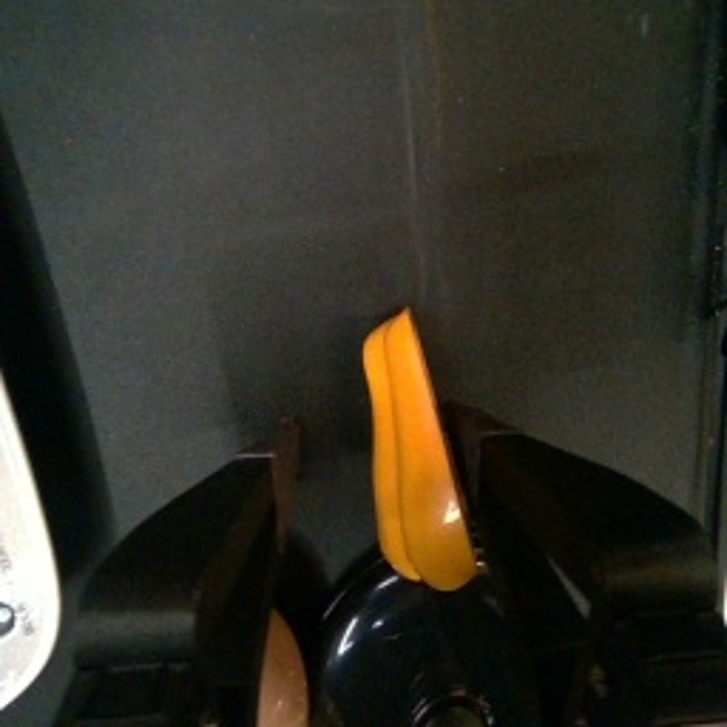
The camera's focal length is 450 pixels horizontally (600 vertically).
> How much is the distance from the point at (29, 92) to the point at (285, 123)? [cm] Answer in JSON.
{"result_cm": 6.9}
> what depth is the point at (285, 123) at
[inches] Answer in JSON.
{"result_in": 5.1}
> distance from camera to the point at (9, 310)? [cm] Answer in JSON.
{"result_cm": 12.7}
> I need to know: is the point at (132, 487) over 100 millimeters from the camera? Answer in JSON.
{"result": true}
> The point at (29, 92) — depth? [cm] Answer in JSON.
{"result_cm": 12.0}
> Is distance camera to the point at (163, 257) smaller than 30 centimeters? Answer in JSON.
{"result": true}
